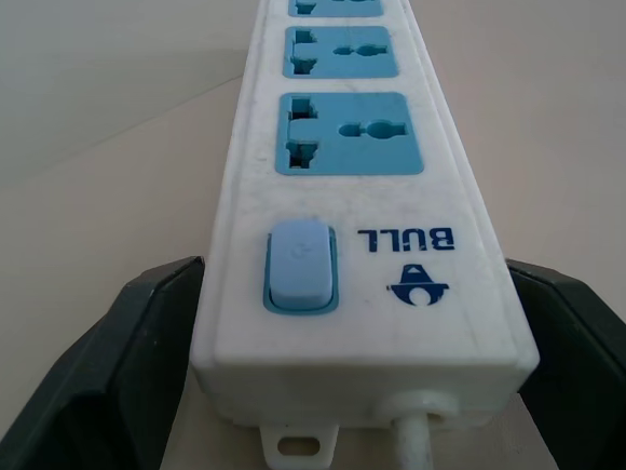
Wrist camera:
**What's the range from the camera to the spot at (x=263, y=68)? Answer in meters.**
0.114 meters

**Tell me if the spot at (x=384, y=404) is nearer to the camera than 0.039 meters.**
no

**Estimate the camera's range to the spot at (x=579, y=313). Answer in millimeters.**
69 millimeters

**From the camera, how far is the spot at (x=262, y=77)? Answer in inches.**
4.4 inches

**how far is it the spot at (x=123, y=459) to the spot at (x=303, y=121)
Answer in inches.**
2.9 inches

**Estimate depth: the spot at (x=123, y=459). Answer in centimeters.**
6.2 centimeters

